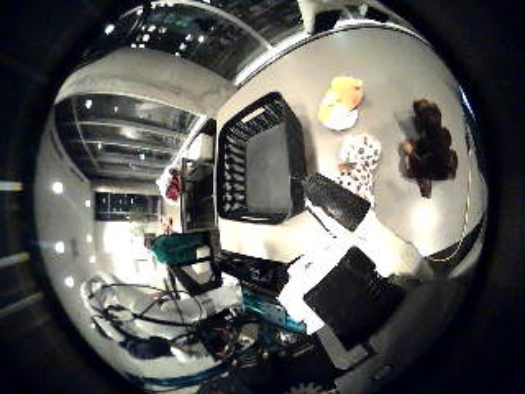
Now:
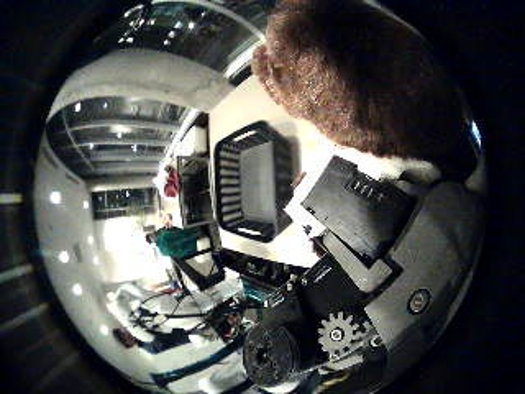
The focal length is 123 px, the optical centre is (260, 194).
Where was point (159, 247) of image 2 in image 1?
[157, 252]
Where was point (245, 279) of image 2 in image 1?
[245, 287]
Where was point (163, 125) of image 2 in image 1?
[171, 132]
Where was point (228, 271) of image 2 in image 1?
[227, 278]
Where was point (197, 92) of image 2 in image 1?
[207, 97]
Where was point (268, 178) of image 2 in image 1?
[278, 158]
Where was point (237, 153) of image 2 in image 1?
[243, 140]
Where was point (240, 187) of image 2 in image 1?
[245, 177]
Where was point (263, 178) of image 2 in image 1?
[272, 161]
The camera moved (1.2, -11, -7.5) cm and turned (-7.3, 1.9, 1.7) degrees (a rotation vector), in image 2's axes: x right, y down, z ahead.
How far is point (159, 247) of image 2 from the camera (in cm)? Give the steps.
Match in image 1: (157, 252)
Lens distortion: too large to triangulate
Depth ≈ 155.7 cm
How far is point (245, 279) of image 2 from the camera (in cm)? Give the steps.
Match in image 1: (245, 287)
Lens distortion: too large to triangulate
Depth ≈ 54.4 cm
